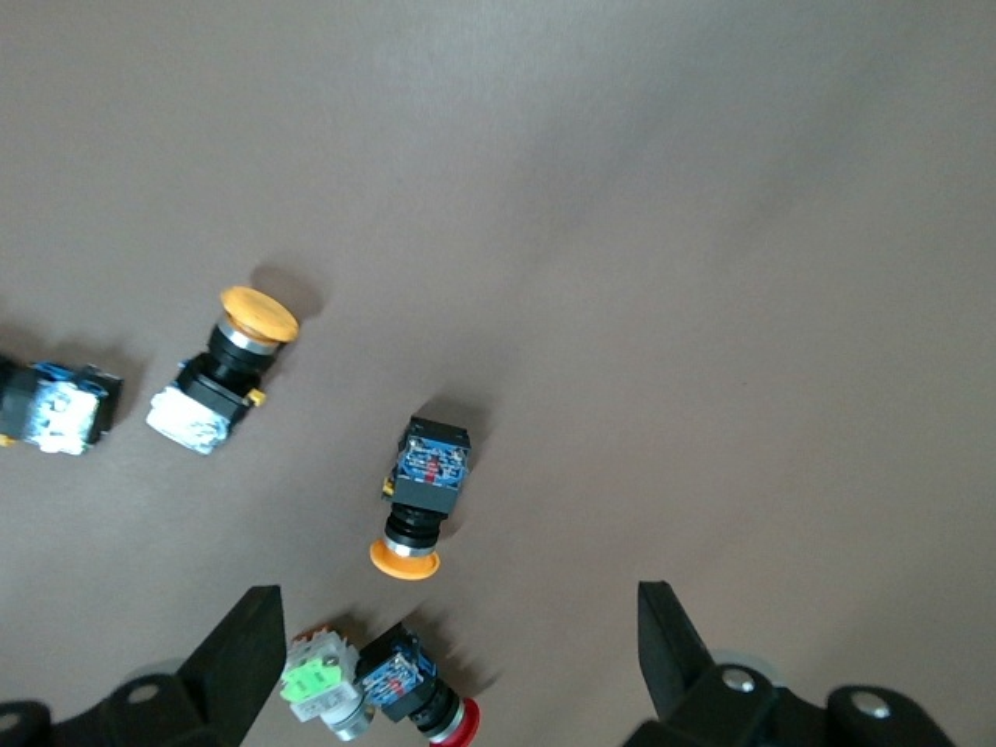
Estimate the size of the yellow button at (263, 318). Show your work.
True size ≈ 3.7 cm
Edge pixels: (222, 297), (297, 335)
Size in pixels = √((297 - 222)² + (335 - 297)²) = 84 px
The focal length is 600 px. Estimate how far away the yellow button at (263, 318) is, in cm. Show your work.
Distance from the camera = focal length · true size / size in pixels = 600 · 3.7 / 84 = 26.4 cm
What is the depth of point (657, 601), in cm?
13.5
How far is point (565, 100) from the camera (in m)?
0.290
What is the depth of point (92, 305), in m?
0.296
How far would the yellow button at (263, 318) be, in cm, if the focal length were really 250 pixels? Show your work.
Distance from the camera = focal length · true size / size in pixels = 250 · 3.7 / 84 = 11.0 cm
